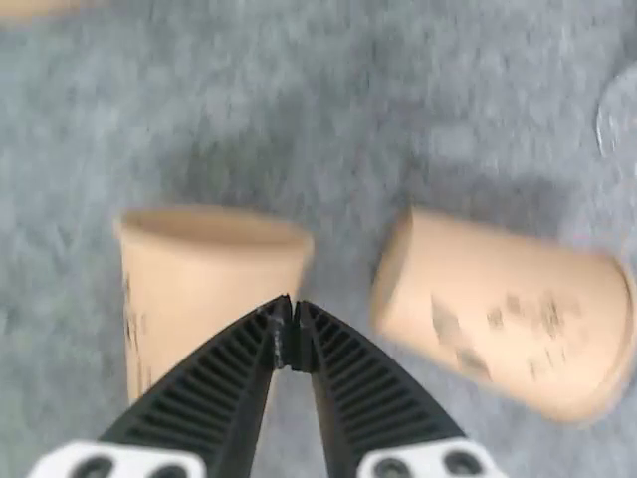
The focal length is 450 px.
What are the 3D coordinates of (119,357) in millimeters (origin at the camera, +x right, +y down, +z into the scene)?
(-96, 54, 208)

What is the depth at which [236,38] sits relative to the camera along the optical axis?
205mm

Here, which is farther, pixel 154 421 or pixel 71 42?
pixel 71 42

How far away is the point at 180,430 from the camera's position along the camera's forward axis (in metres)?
0.083

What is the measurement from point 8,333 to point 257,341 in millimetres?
155

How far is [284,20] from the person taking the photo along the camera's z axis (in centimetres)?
20.8

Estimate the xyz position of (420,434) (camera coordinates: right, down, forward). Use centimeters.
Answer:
(1.7, 3.6, 8.4)

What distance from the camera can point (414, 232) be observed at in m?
0.178

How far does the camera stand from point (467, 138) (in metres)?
0.223

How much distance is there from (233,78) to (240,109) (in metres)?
0.014

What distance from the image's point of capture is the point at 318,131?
213 mm

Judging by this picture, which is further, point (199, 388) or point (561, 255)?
point (561, 255)

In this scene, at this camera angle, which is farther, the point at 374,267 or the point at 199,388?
the point at 374,267

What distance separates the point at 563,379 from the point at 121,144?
206mm

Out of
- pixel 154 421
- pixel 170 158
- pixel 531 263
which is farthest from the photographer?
pixel 170 158

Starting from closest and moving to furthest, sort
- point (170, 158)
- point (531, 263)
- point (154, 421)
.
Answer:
point (154, 421), point (531, 263), point (170, 158)

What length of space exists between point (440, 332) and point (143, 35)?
0.180 meters

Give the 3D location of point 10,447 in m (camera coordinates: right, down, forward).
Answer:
(-0.146, 0.096, 0.204)

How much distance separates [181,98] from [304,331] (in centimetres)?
13.7

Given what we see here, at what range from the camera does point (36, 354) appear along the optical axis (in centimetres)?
20.3

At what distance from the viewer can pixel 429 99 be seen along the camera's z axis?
0.219 meters

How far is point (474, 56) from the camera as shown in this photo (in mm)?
221

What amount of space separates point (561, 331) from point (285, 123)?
14.5 cm
